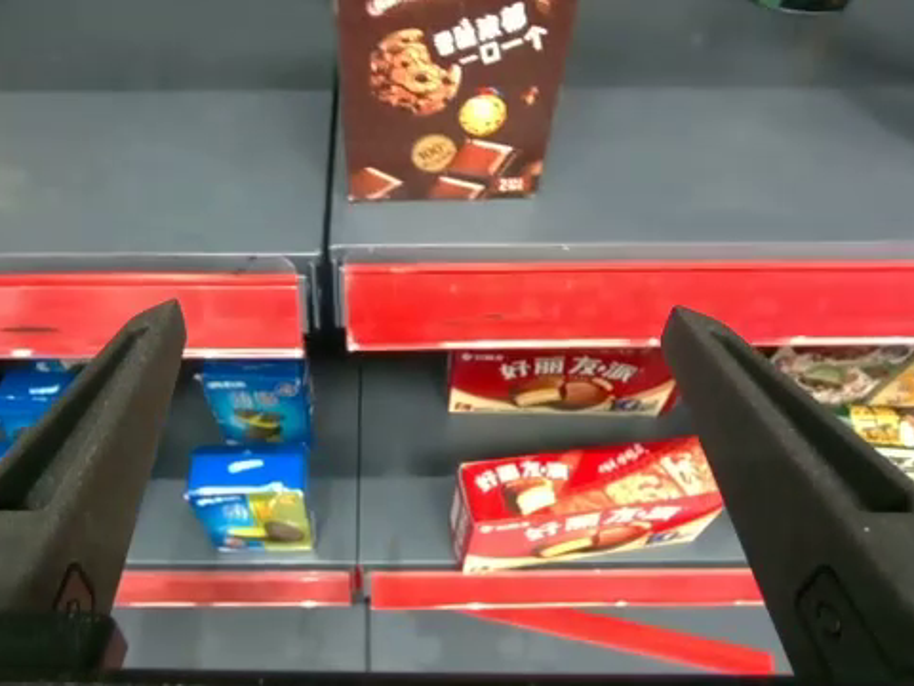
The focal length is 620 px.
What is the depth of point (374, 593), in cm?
62.9
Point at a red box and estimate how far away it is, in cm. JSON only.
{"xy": [574, 504], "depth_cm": 55.0}
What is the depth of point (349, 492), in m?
0.673
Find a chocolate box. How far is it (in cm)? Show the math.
Location: (452, 63)
Opposite edges: (341, 100), (555, 100)
Size in the image = 555 - 341 = 214 px
Actual size ~ 10.3 cm
Depth = focal length * actual size / size in the image = 620 * 10.3 / 214 = 29.8 cm
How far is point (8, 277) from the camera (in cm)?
29.6
